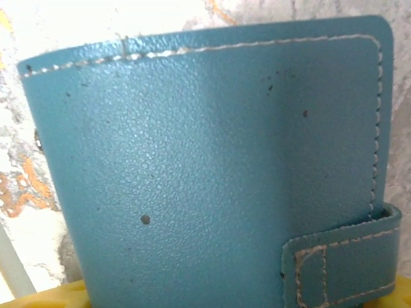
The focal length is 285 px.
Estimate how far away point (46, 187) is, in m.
0.080
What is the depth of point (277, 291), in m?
0.057
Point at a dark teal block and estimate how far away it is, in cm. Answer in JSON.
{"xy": [216, 182], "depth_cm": 4.9}
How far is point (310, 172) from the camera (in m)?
0.052
